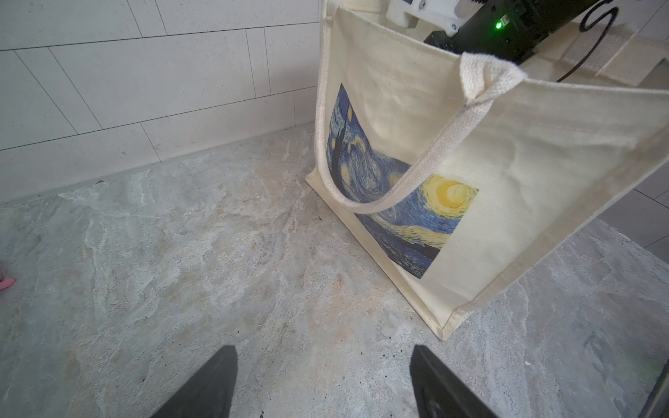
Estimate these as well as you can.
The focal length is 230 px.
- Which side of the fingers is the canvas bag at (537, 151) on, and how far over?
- Right by 0.142 m
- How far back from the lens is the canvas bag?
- Around 0.156 m
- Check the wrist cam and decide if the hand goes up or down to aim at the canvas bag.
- Up
